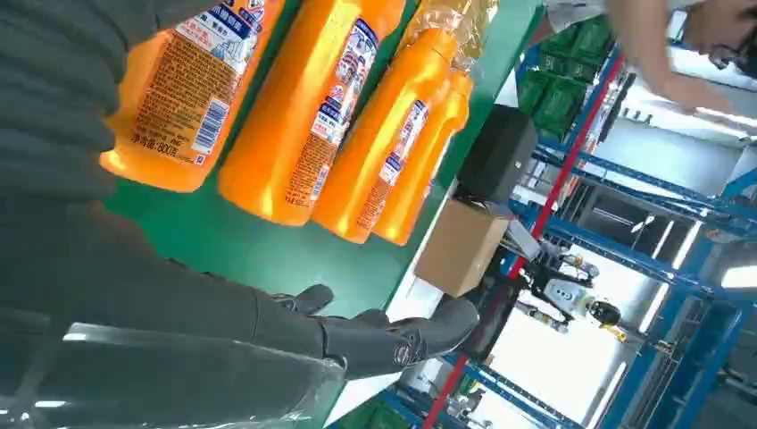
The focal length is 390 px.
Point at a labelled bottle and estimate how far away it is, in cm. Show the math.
Position in the image: (393, 118)
Edges: (334, 232), (442, 29)
Apparent size = √((442 - 334)² + (232 - 29)²) = 230 px
Actual size ≈ 27.0 cm
Distance = focal length × actual size / apparent size = 390 × 27.0 / 230 = 45.8 cm
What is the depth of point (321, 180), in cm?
34.8
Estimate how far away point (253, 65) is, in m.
0.248
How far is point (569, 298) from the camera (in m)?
3.006
